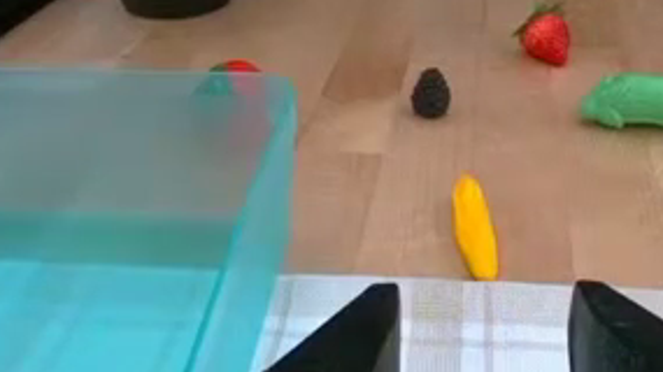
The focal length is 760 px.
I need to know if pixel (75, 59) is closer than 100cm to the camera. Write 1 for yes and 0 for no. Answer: 1
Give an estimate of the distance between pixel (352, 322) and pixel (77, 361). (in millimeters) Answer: 221mm or so.
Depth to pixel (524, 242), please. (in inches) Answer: It's about 13.1in away.
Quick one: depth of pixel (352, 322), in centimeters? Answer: I'd estimate 9.1cm.
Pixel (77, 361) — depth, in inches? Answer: I'd estimate 11.2in.
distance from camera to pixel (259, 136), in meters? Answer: Roughly 0.329m.
